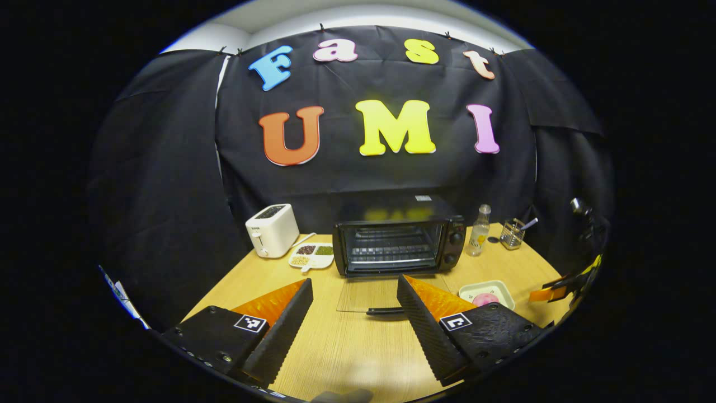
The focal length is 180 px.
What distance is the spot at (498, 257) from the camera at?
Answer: 43.1 cm
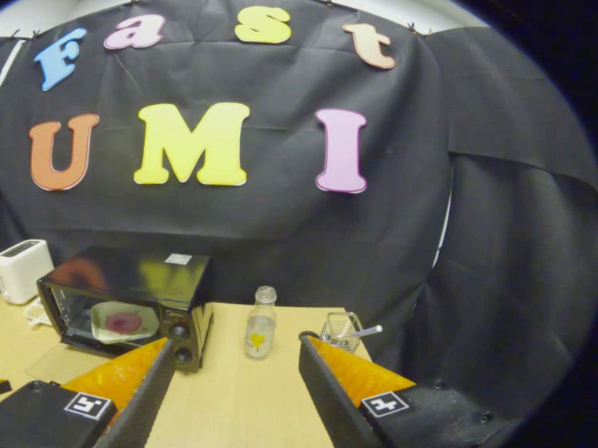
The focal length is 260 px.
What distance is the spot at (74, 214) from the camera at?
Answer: 57.2 cm
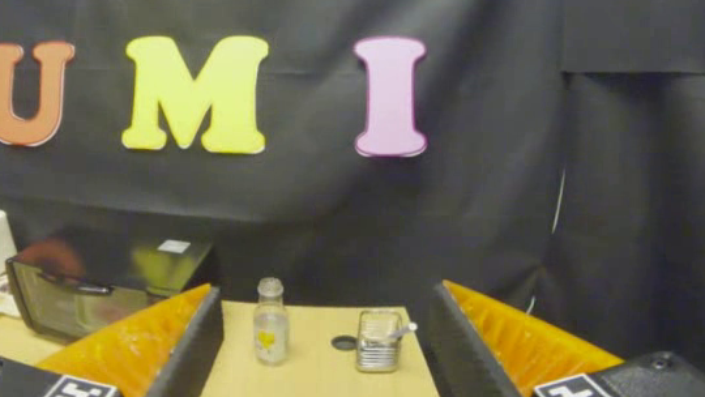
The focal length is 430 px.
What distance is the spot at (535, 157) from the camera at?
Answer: 94.1 cm
